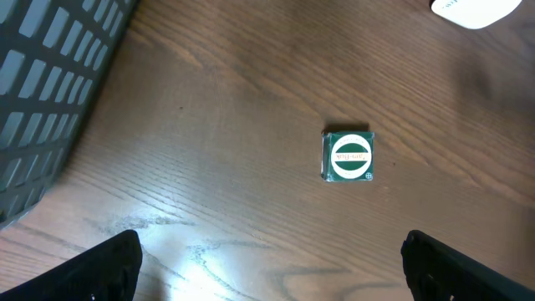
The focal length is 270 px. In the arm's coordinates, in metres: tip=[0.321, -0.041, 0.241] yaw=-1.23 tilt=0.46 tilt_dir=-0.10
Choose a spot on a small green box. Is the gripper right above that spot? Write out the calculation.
Small green box: at (348, 145)
Where the gripper would land: (226, 169)
Offset right in the image: about 0.149 m
Offset up in the image: about 0.032 m
Image right, in the arm's axes = (cos(yaw), sin(yaw)) = (cos(-1.23), sin(-1.23)) = (0.334, -0.942)
Image up, in the arm's axes = (-sin(yaw), cos(yaw)) = (0.942, 0.334)
Move = offset right * image right + offset up * image up = 0.149 * (0.334, -0.942) + 0.032 * (0.942, 0.334) = (0.080, -0.130) m
Goal = tip + move = (0.321, -0.041) + (0.080, -0.130) = (0.401, -0.171) m
Distance to move = sqrt(0.080^2 + (-0.130)^2) = 0.153 m
Lined up (within 0.02 m)? 0.153 >= 0.02, so no
